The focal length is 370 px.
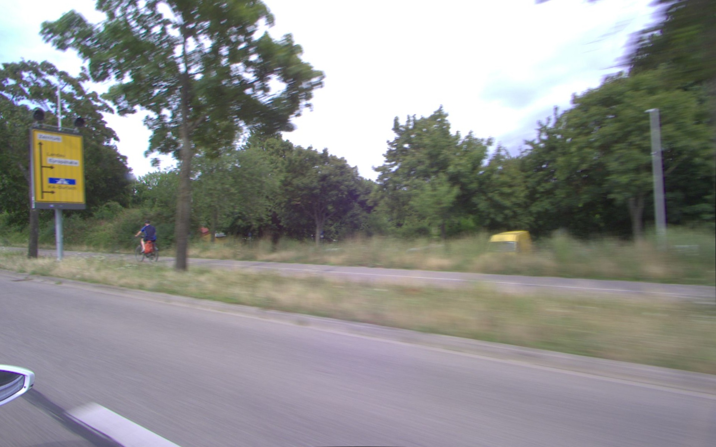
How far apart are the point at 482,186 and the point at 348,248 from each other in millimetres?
16731

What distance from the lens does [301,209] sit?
37.1m

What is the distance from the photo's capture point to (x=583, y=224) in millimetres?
27478

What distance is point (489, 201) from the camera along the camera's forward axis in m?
28.2

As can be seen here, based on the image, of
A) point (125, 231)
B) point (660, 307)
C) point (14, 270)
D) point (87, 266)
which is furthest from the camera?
point (125, 231)

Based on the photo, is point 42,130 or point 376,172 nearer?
point 42,130

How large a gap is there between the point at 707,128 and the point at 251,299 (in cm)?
2274

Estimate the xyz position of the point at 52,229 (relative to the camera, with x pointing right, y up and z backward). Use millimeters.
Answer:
(-26550, 97, -31711)

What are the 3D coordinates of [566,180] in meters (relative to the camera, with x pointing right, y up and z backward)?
(15.15, 3.51, -26.70)

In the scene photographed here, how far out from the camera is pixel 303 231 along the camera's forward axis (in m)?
45.8

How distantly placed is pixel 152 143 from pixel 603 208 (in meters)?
28.5

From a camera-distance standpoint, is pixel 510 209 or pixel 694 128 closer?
pixel 694 128

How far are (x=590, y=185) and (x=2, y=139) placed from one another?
31.4 m

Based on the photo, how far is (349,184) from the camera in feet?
105

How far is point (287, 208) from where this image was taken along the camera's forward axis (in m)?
35.7

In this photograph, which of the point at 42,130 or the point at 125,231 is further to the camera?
the point at 125,231

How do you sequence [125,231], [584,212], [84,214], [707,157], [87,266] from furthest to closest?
1. [84,214]
2. [584,212]
3. [125,231]
4. [707,157]
5. [87,266]

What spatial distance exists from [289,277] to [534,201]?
1027 inches

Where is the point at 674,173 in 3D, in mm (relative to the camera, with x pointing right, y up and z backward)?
(18120, 3120, -21016)

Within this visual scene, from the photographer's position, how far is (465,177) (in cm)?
2386

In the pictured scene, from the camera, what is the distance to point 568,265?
10224 millimetres

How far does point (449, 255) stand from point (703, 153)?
537 inches

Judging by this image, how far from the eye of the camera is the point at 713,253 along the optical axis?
29.6 ft
